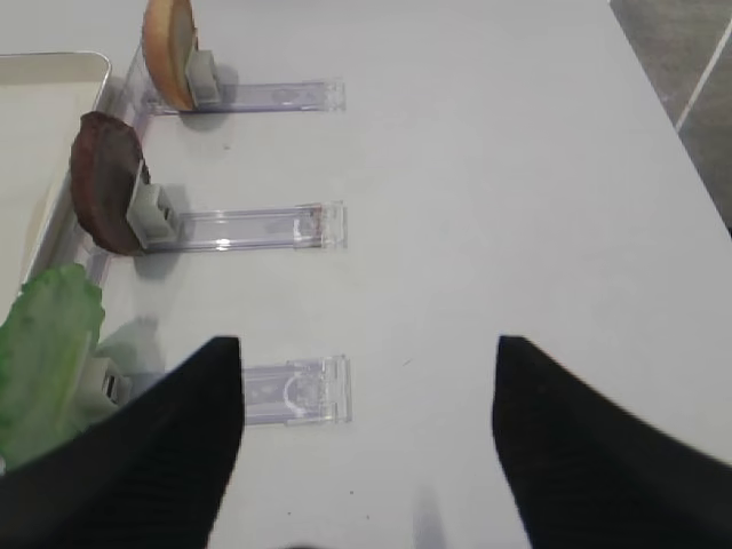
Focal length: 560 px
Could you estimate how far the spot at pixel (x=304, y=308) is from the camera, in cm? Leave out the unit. 36.6
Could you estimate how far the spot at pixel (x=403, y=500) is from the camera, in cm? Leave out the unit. 29.8
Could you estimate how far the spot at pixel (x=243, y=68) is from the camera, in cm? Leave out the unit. 51.8
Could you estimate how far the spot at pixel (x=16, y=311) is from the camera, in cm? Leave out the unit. 25.6
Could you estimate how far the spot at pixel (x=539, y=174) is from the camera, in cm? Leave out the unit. 43.3
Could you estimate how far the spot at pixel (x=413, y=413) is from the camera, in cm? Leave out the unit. 32.4
